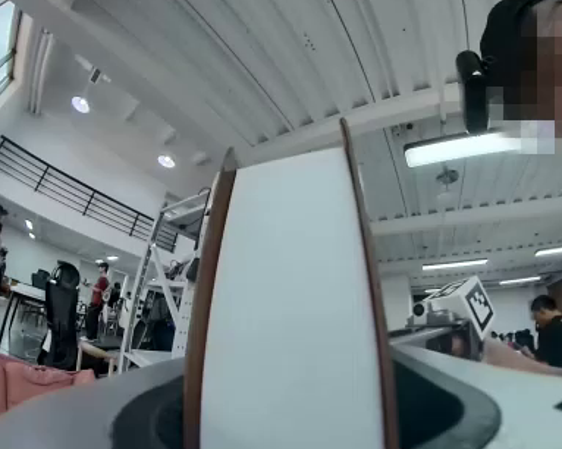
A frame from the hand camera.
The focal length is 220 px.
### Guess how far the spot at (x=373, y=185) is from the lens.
~2.43m

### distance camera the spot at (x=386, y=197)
~2.59m

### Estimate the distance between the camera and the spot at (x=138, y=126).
~6.12m

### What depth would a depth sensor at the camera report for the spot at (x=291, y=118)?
~1.81m

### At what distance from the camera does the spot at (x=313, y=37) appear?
~1.17m

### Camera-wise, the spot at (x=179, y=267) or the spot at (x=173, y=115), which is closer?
the spot at (x=179, y=267)

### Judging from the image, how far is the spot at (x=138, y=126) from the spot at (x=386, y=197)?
~7.28m

